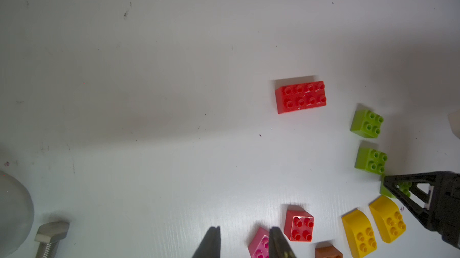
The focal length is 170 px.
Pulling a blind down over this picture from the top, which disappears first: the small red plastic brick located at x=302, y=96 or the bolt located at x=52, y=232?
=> The small red plastic brick.
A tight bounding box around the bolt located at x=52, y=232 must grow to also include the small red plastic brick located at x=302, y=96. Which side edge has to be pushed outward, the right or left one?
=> Right.
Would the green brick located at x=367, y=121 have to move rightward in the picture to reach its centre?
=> No.
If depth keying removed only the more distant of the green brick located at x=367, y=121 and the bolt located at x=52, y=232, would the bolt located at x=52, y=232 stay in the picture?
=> Yes.
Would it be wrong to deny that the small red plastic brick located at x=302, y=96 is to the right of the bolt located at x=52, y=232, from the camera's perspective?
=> Yes.
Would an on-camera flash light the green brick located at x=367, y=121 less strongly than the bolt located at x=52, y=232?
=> Yes.
